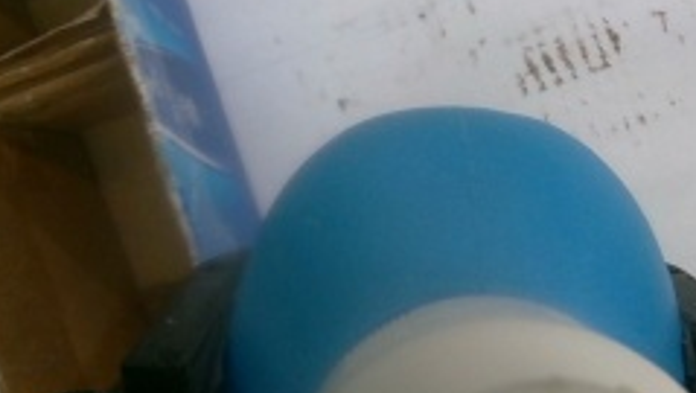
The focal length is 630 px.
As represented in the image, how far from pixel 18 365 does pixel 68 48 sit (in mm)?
138

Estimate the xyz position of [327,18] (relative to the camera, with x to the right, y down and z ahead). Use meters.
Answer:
(-0.013, -0.113, 0.417)

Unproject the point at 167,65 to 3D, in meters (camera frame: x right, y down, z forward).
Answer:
(-0.084, -0.061, 0.304)

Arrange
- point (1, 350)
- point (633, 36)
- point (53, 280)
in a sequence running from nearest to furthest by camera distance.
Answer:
point (1, 350), point (53, 280), point (633, 36)

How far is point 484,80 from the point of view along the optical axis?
0.41 m

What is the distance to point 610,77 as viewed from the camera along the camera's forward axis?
413 millimetres

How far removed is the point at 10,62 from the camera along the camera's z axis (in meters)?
0.27

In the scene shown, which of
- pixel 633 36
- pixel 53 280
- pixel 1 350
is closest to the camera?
pixel 1 350

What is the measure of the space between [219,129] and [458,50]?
0.16 m

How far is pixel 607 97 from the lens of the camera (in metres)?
0.41

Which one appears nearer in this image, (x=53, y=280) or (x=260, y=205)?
(x=53, y=280)

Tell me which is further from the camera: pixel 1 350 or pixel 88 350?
pixel 88 350

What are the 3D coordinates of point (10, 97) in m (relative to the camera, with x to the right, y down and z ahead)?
(-0.162, -0.047, 0.314)

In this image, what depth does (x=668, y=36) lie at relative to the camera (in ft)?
1.35

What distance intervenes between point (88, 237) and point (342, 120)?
17.0cm

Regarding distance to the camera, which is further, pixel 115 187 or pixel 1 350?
pixel 115 187

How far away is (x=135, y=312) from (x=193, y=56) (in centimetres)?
16.0

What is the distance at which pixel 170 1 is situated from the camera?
36.4cm

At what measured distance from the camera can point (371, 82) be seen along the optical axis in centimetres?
41.6

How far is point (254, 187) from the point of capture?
1.367 feet

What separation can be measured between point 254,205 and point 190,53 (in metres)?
0.10

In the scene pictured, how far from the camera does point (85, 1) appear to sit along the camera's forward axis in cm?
42.0

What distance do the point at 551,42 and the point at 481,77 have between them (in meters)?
0.05
